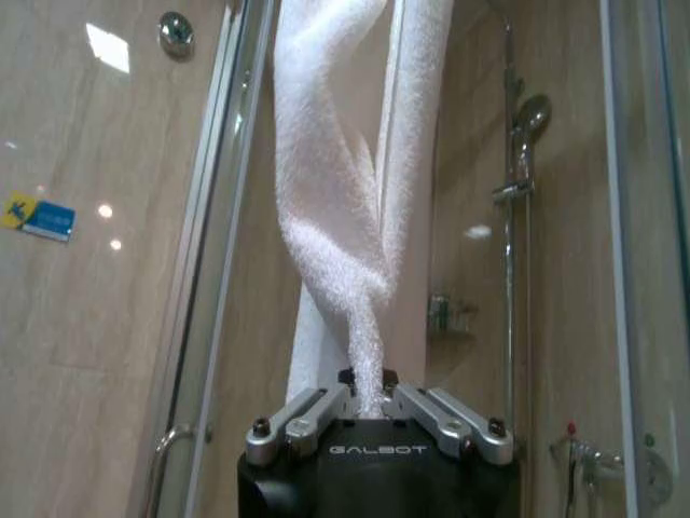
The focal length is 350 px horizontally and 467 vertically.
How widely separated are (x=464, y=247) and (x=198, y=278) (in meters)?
0.942

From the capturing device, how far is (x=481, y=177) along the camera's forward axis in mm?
1231

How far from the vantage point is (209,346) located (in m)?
0.518

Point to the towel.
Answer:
[339, 215]

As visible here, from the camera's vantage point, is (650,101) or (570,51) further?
(570,51)

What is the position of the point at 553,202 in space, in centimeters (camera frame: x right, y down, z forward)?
(57.3, -11.5, 98.5)

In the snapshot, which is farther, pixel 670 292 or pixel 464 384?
pixel 464 384

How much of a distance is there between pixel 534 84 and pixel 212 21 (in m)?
1.013

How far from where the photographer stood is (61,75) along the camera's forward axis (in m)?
0.873

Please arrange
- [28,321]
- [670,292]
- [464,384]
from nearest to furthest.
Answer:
[670,292]
[28,321]
[464,384]

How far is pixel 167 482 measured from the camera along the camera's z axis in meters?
0.480

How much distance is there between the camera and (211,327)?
52.6cm

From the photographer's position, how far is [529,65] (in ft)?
3.727

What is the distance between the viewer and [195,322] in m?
0.557

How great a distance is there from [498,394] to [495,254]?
12.82 inches

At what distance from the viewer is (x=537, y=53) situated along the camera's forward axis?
1.120 metres

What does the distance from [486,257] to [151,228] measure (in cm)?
99.7

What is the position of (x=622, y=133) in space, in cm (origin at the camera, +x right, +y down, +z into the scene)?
(34.6, -11.7, 44.6)
